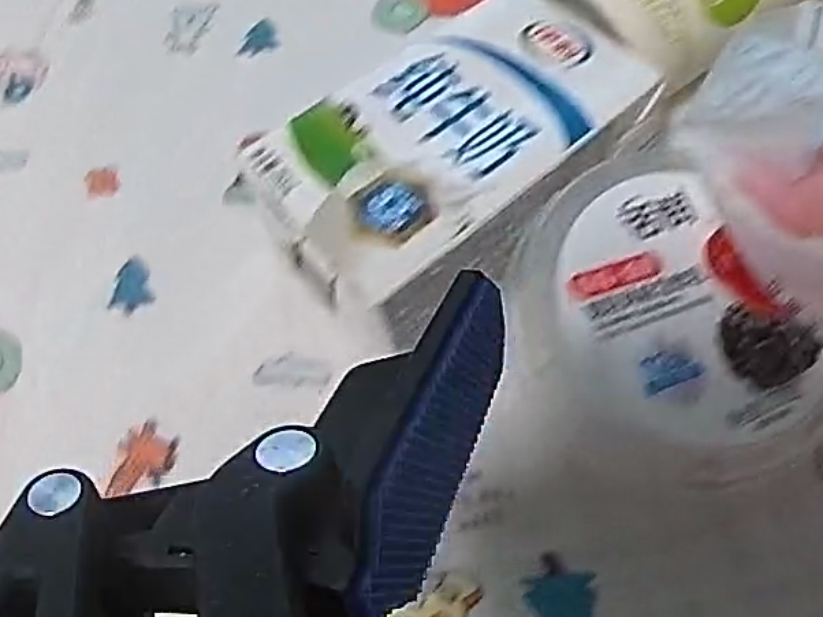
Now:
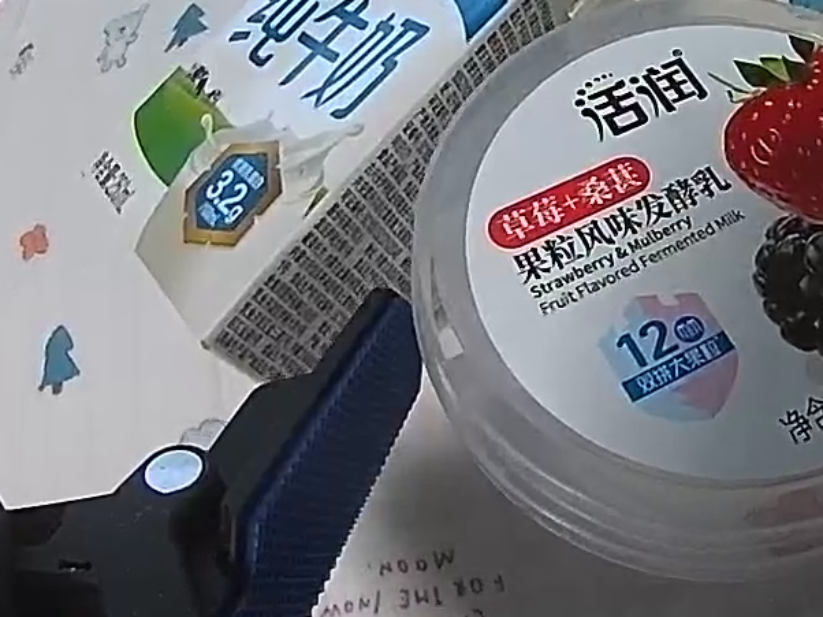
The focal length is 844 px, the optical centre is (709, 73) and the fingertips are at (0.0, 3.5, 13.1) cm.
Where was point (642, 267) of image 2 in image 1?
[655, 321]
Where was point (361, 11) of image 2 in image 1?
[482, 102]
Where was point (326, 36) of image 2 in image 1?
[456, 112]
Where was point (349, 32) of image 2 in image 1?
[474, 115]
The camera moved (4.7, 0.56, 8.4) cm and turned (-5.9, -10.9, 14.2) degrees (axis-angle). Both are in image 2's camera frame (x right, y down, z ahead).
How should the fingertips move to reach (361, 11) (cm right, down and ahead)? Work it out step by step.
Match in image 1: (482, 102)
Lens distortion: noticeable, but triangulation still works here
Corrected for the turn = (482, 102) rotated by (5.9, 10.9, -14.2) degrees = (649, 50)
Parallax in x = 649 - 361 = 288 px
Pixels from centre = 649 - 709 = -60 px
Depth = (focal length * move right - pixels from centre * move ahead) / parallax = (844 * 4.7 - (-60) * 8.4) / 288 = (3966.8 - (-504)) / 288 = 4470.8 / 288 = 15.5 cm
Right of the camera ≈ -6.8 cm
Down from the camera ≈ -1.2 cm
Offset = (right, down, depth) - fingertips = (-6.8, -1.2, 15.5) - (0.0, 3.5, 13.1) = (-6.8, -4.7, 2.4) cm
Is that point where the fingertips would close? no
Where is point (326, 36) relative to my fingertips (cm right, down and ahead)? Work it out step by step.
Match in image 1: (456, 112)
Lens distortion: noticeable, but triangulation still works here
Corrected for the turn = (456, 112) rotated by (5.9, 10.9, -14.2) degrees = (628, 65)
Parallax in x = 628 - 326 = 302 px
Pixels from centre = 628 - 709 = -81 px
Depth = (focal length * move right - pixels from centre * move ahead) / parallax = (844 * 4.7 - (-81) * 8.4) / 302 = (3966.8 - (-680.4)) / 302 = 4647.2 / 302 = 15.4 cm
Right of the camera ≈ -7.6 cm
Down from the camera ≈ -0.7 cm
Offset = (right, down, depth) - fingertips = (-7.6, -0.7, 15.4) - (0.0, 3.5, 13.1) = (-7.6, -4.2, 2.3) cm
Is that point where the fingertips would close? no
